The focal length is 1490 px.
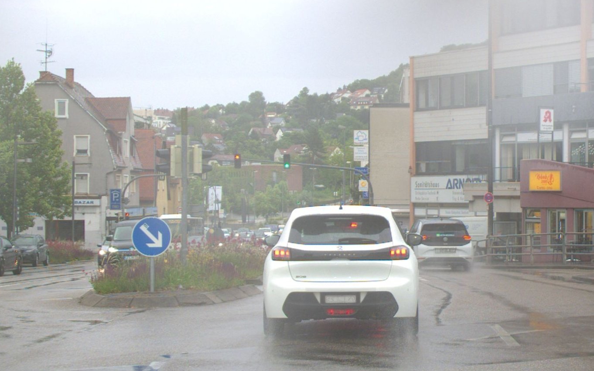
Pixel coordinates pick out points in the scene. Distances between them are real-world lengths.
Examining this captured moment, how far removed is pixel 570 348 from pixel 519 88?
6553 centimetres

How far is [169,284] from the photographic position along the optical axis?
22.8 metres

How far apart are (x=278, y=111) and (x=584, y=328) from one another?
7.13m

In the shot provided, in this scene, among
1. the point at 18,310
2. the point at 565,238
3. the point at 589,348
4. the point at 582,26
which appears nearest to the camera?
the point at 589,348

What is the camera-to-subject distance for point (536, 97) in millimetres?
69298

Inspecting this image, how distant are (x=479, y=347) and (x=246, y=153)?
8.13m

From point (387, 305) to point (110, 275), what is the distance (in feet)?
33.1

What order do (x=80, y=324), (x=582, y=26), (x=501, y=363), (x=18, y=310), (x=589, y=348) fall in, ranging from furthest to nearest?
1. (x=582, y=26)
2. (x=18, y=310)
3. (x=80, y=324)
4. (x=589, y=348)
5. (x=501, y=363)

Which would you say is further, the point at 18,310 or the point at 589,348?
the point at 18,310

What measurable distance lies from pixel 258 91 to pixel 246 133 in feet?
2.16

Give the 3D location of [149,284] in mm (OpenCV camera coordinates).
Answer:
(-2273, 1516, 23096)

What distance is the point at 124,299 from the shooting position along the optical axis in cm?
2225

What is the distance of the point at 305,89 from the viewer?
22471 millimetres

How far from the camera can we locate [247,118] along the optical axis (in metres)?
22.5

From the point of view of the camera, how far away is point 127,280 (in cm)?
2312

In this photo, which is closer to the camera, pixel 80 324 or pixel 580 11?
pixel 80 324

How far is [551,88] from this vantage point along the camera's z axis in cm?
7738

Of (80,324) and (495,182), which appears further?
(495,182)

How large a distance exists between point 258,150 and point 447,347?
812cm

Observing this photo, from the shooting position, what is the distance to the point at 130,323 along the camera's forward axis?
18938 mm

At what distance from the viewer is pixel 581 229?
167 ft

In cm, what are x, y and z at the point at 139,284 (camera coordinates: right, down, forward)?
(-241, 151, 2297)

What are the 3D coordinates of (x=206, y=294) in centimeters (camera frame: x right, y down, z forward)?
(-136, 163, 2246)
